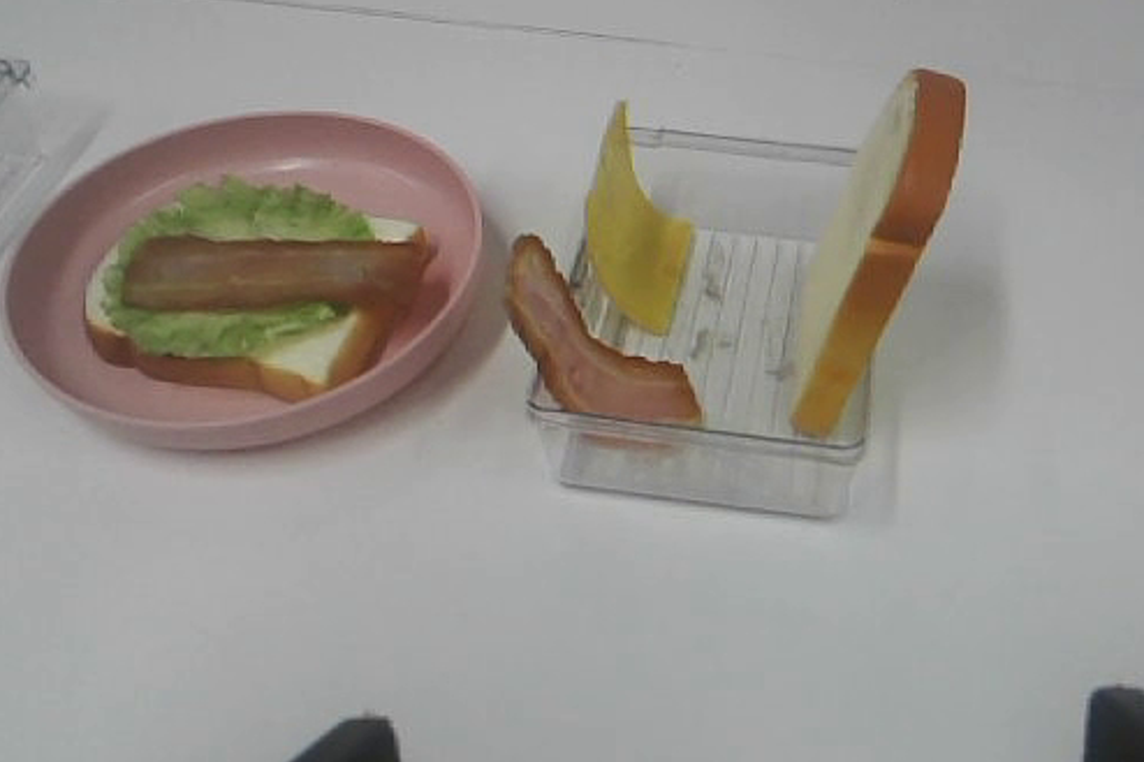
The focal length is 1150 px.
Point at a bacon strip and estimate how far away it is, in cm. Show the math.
Position in the image: (174, 274)
Opposite edges: (126, 273), (420, 273)
Size in the image = 420 - 126 = 294 px
Real size: about 12.5 cm
Distance from the camera = focal length * real size / size in the image = 1150 * 12.5 / 294 = 48.9 cm
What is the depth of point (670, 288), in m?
0.548
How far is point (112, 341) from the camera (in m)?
0.493
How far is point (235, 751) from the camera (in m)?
0.402
